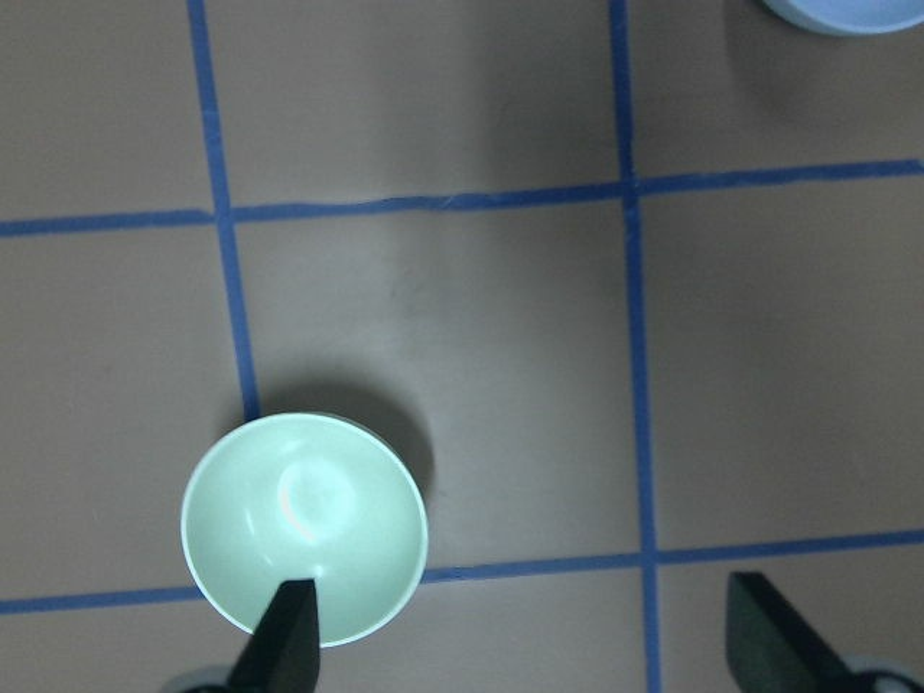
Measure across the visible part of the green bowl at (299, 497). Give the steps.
Real size ≈ 13.5 cm
Opposite edges: (184, 503), (426, 549)
Size in pixels = √((426 − 184)² + (549 − 503)²) = 246 px
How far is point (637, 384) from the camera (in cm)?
41.9
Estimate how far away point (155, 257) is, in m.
0.400
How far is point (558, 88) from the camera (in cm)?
39.0
